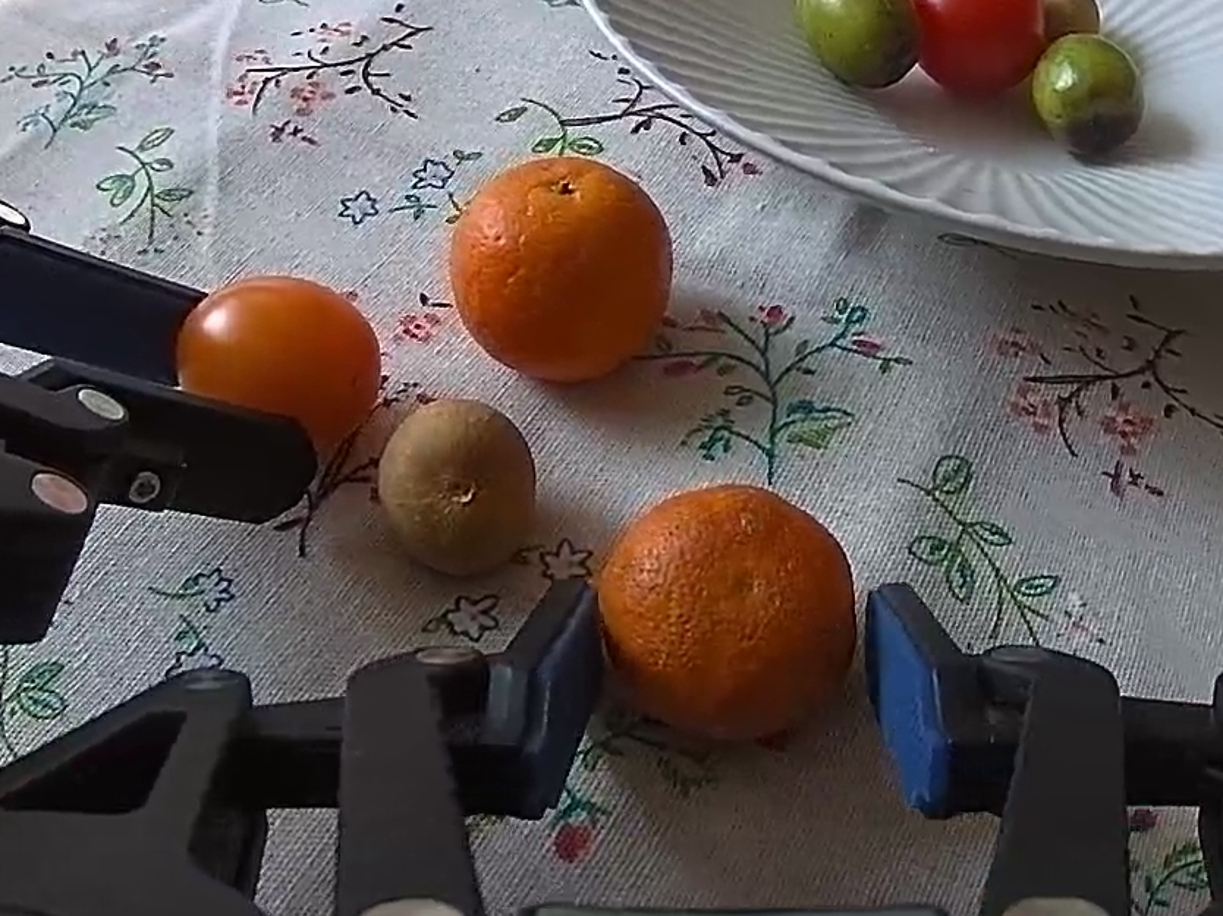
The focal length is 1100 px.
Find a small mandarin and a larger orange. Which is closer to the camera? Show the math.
Small mandarin: pixel (723, 607), depth ≈ 14.2 cm
Larger orange: pixel (557, 271), depth ≈ 18.2 cm
Depths: 14.2 < 18.2
Closer to the camera: small mandarin
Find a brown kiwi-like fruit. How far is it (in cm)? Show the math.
Position in the image: (456, 487)
Edge pixels: (456, 400), (456, 576)
Size in pixels = 576 - 400 = 176 px
True size ≈ 2.8 cm
Distance = focal length × true size / size in pixels = 1100 × 2.8 / 176 = 17.5 cm
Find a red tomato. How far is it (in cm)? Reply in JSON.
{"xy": [977, 16], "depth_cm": 25.1}
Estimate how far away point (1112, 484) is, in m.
0.20
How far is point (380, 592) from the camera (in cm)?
16.9
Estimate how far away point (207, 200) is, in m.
0.23
